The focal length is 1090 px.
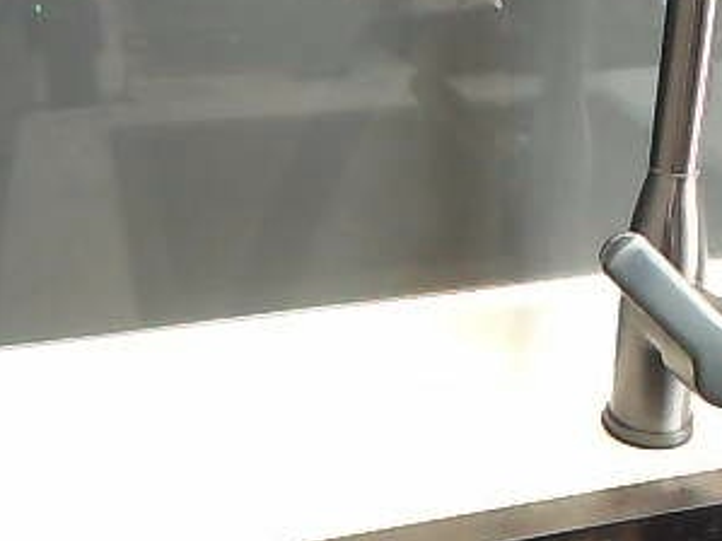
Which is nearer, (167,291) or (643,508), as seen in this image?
(643,508)

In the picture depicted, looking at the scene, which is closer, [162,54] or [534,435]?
[162,54]

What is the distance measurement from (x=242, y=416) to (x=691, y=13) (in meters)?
0.296

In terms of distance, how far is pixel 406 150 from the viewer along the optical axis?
55.3 cm

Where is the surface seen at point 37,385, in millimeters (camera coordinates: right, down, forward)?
(-154, 55, 540)

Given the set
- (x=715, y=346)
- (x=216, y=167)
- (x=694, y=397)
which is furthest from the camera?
(x=694, y=397)

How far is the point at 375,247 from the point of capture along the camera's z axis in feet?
1.871

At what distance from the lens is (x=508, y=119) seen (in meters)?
0.560

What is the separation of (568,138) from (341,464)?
20.6 cm

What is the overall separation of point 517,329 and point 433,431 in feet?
0.245

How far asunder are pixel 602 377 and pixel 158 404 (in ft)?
0.797

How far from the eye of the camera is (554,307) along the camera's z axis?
0.592m

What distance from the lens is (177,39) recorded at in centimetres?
50.3

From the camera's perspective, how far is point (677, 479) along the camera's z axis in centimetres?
51.7

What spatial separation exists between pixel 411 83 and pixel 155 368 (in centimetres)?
18.9

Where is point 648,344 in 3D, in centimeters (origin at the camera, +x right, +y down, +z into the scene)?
(14.1, 3.6, 52.9)

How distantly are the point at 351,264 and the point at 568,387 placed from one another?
14.2 cm

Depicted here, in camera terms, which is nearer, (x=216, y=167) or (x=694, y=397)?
(x=216, y=167)

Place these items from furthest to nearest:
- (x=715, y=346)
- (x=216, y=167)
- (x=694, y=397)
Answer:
1. (x=694, y=397)
2. (x=216, y=167)
3. (x=715, y=346)

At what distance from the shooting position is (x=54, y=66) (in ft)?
1.625

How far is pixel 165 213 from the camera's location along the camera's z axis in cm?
53.5

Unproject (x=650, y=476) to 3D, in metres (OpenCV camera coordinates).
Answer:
(0.140, 0.100, 0.525)

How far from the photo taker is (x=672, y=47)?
48.2 cm
